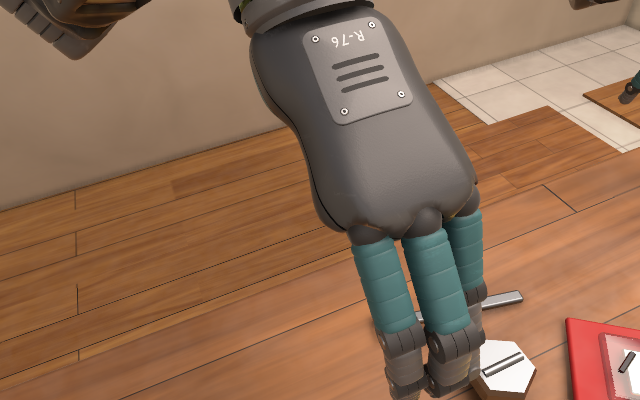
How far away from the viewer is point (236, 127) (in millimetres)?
1985

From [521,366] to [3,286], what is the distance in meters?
1.670

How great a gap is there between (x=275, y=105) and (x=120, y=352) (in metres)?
0.402

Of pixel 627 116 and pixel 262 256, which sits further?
pixel 627 116

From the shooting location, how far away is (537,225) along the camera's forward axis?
22.06 inches

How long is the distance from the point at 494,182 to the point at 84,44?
1.510 meters

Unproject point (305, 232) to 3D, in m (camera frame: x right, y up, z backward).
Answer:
(-0.051, -0.114, -1.589)

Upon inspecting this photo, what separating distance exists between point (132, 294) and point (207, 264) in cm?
24.8

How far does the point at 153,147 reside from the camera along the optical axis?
6.198 ft

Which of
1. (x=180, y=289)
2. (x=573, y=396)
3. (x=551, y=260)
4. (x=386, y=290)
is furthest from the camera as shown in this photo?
(x=180, y=289)

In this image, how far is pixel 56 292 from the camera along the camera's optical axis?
1.480 meters

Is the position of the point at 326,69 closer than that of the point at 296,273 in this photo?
Yes

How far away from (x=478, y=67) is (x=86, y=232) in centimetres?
196.1

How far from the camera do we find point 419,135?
0.567ft

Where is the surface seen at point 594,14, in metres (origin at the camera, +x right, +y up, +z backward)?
(1.456, 0.984, -2.409)

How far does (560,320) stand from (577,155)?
1.510m

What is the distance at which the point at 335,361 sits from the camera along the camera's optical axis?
452 mm

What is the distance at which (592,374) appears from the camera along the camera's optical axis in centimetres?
41.1

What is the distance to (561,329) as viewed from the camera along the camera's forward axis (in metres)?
0.458

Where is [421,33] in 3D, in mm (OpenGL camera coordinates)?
(460, 754, -2057)

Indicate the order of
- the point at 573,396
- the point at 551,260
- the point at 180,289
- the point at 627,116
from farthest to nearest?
the point at 627,116 > the point at 180,289 > the point at 551,260 > the point at 573,396

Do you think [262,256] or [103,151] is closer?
[262,256]

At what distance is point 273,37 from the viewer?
0.182 m
